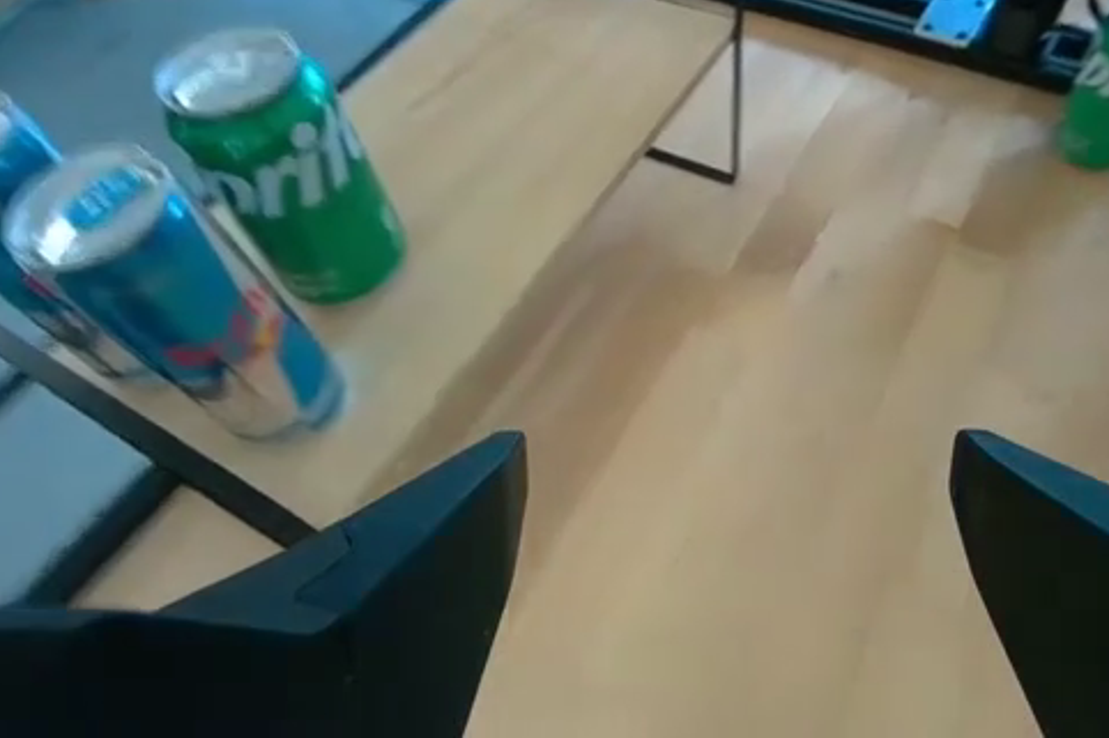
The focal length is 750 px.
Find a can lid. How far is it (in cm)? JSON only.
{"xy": [228, 72], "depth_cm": 30.1}
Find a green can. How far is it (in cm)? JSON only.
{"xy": [258, 127], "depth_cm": 29.5}
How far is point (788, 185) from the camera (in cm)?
60.8
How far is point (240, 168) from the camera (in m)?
0.300
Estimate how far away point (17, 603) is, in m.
0.434
